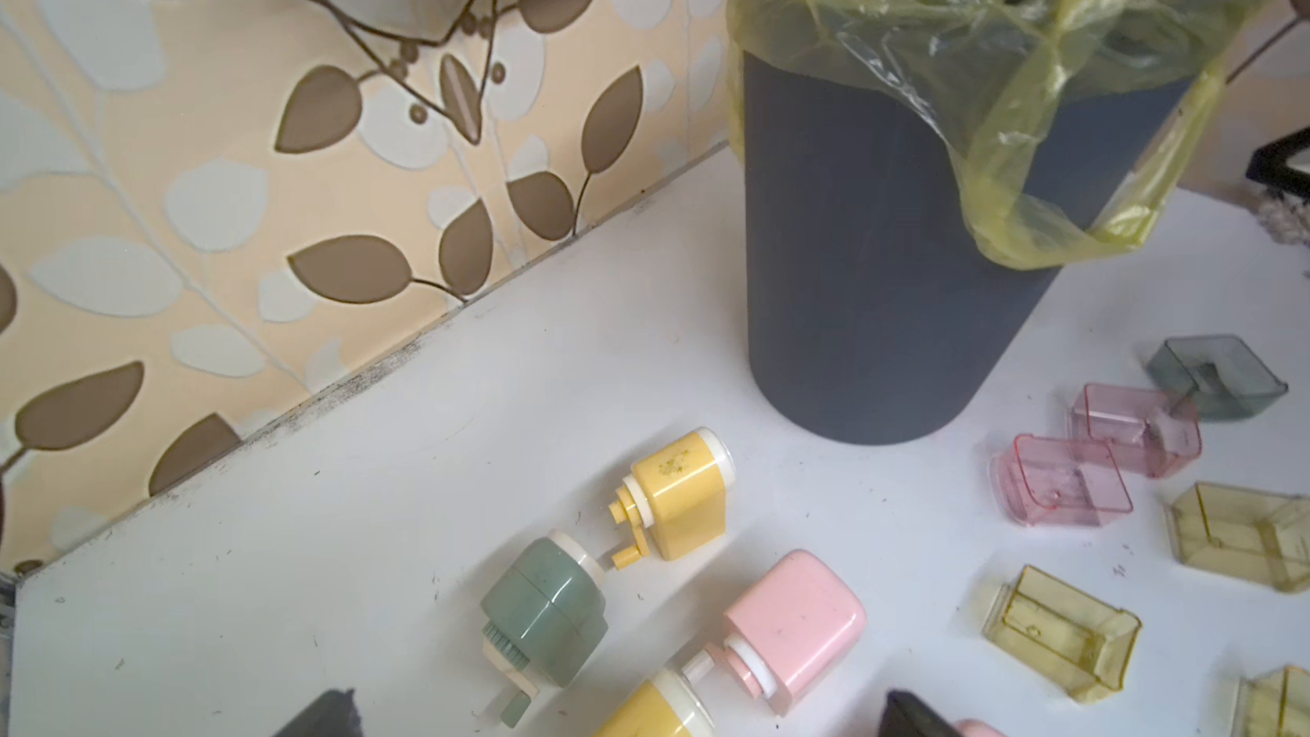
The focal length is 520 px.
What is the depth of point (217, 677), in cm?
39.5
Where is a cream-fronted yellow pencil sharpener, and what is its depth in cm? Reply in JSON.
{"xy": [669, 496], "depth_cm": 33.3}
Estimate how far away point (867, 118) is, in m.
0.233
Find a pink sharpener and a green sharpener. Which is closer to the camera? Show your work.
Pink sharpener: pixel (794, 623), depth ~ 28.0 cm
Green sharpener: pixel (544, 601), depth ~ 30.8 cm
Depths: 28.0 < 30.8
Closer: pink sharpener
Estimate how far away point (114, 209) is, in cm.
39.9
